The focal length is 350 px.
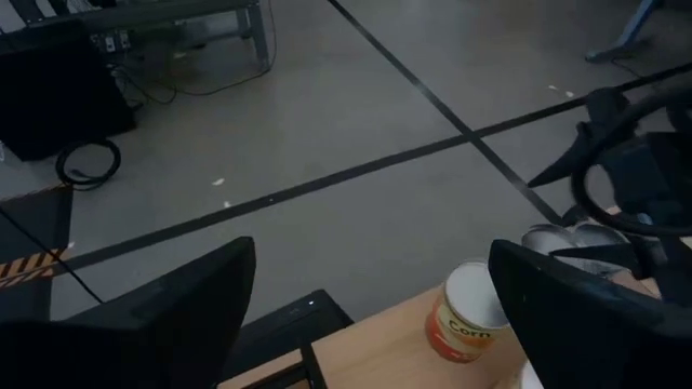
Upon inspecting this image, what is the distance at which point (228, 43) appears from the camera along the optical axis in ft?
9.008

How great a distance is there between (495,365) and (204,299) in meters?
0.380

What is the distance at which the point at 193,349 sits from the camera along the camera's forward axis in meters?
0.071

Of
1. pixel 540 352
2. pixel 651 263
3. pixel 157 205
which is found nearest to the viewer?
pixel 540 352

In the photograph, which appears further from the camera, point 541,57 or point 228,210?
point 541,57

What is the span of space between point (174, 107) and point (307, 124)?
2.865ft

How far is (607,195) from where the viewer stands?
65.97 inches

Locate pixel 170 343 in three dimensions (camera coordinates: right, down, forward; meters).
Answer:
(-0.032, 0.026, 0.063)

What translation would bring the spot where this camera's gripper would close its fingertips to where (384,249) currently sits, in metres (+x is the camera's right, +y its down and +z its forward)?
(0.149, 0.209, 1.452)

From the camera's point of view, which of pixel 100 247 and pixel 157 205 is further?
pixel 157 205

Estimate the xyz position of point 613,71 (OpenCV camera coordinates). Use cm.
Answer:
(193.2, -91.9, 252.2)

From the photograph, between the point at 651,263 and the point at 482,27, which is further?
the point at 482,27

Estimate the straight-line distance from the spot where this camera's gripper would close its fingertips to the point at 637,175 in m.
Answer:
0.233

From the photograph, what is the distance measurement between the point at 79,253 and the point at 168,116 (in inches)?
38.64

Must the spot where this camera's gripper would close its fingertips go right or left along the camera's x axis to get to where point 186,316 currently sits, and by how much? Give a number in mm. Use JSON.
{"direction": "left", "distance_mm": 42}

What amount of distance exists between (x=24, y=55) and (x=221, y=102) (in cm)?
94.5

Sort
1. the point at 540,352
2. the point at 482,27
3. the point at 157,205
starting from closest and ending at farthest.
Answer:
the point at 540,352 < the point at 157,205 < the point at 482,27

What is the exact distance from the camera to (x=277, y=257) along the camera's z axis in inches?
60.56

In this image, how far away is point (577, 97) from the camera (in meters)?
2.323

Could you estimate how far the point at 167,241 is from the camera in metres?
1.584

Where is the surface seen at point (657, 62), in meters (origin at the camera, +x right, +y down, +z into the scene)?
(2.317, -1.017, 2.594)

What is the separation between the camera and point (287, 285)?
57.11 inches

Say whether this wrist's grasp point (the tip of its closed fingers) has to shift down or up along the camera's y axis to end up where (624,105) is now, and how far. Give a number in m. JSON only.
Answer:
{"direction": "up", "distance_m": 0.097}

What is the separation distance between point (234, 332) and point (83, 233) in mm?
1930

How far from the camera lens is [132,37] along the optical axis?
7.103 ft

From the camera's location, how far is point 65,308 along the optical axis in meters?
1.376

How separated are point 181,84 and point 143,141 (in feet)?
1.890
